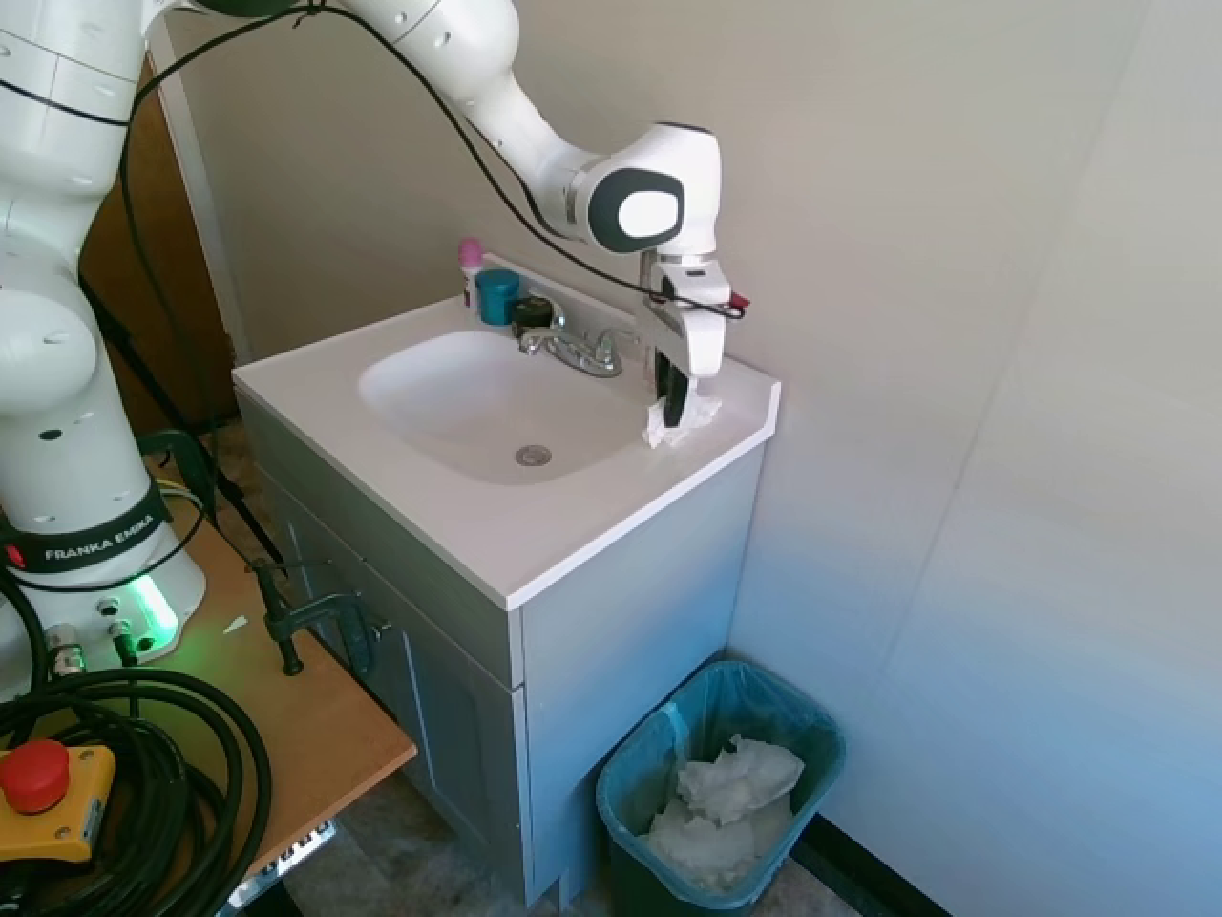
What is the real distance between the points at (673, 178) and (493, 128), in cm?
18.8
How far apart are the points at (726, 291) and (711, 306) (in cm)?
2.3
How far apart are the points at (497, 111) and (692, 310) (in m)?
0.280
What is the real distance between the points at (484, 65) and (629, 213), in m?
0.192
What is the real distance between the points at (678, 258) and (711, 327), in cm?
8.5
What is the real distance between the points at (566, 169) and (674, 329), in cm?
20.8
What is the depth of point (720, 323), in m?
0.813
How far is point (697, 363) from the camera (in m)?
0.820
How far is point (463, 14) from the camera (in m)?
0.592
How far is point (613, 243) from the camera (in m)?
0.763
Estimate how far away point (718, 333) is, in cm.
81.5
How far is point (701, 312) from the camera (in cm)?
80.9
